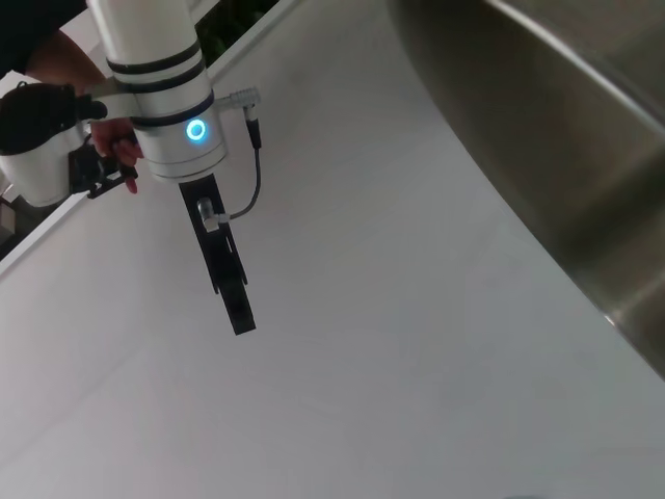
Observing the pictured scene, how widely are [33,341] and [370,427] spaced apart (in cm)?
61.0

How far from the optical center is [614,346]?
533 mm

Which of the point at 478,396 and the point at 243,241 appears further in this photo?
the point at 243,241

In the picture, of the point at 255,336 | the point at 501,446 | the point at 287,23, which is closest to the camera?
the point at 501,446

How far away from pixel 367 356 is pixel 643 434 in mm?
268

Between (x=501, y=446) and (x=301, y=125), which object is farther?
(x=301, y=125)

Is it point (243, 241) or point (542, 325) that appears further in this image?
point (243, 241)

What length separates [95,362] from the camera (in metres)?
0.885

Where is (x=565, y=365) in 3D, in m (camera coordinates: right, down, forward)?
(0.206, 0.097, 0.548)

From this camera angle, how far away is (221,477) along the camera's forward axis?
69.5cm

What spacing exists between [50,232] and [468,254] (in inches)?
29.67

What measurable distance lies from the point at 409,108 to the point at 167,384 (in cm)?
45.6

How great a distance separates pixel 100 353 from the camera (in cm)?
88.7

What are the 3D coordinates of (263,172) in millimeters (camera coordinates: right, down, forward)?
(-86, -111, 872)

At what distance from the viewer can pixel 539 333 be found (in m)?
0.575

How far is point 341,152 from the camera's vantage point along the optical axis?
809 millimetres

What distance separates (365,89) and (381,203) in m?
0.182

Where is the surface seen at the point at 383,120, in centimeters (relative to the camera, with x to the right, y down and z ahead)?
(7.3, -16.6, 79.4)

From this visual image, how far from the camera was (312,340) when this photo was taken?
2.330 feet

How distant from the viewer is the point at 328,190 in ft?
2.601

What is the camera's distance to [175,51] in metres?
0.401

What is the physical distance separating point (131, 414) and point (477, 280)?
0.468 meters

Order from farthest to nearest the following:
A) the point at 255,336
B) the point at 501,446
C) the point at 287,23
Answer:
1. the point at 287,23
2. the point at 255,336
3. the point at 501,446
